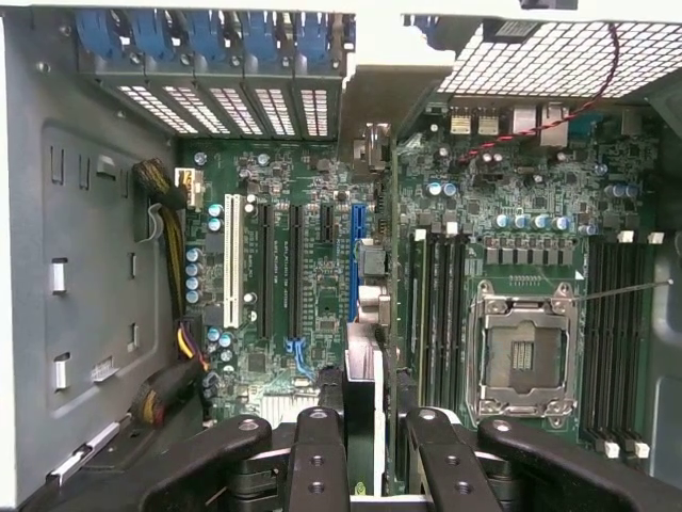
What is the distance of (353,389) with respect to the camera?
124mm

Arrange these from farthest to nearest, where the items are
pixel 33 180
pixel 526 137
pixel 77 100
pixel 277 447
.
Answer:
1. pixel 526 137
2. pixel 77 100
3. pixel 33 180
4. pixel 277 447

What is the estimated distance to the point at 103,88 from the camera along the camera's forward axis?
7.24 inches

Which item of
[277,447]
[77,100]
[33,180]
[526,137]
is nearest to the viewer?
[277,447]

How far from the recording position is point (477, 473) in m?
0.081

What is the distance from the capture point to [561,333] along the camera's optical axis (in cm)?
28.7

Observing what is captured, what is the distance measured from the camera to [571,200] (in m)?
0.285

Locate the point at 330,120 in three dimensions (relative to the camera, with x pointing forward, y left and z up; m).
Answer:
(0.233, 0.005, 0.079)

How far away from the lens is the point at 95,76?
172mm

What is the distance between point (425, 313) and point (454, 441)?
0.190 meters

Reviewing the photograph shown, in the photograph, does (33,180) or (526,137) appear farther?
(526,137)

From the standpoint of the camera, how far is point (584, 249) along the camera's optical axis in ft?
0.942

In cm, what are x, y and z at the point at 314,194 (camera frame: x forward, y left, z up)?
(28.1, 1.7, 4.5)

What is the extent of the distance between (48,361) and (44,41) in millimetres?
118

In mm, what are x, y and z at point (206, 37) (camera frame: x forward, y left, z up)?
(157, 50, 84)

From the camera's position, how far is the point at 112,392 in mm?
204

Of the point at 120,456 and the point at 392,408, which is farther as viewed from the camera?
the point at 120,456

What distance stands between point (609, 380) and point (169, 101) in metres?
0.327

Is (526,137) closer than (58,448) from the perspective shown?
No

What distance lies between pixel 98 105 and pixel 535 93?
228 millimetres

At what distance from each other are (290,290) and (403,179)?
0.348ft

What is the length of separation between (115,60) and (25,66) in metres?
0.034

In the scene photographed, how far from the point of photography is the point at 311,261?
0.928 ft
